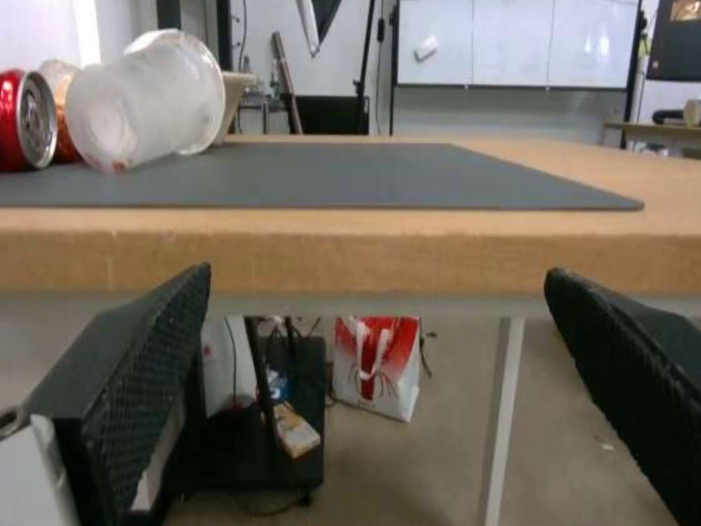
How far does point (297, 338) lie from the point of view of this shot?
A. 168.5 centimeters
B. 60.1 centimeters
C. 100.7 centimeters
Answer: A
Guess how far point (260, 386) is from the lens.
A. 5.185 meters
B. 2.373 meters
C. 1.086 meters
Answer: C
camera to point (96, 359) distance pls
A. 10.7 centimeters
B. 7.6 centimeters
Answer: B
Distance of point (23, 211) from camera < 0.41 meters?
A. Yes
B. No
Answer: A
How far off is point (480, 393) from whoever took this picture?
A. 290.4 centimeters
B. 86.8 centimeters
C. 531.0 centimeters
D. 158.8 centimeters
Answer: D
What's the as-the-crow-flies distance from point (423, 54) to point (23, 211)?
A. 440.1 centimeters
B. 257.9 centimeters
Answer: B
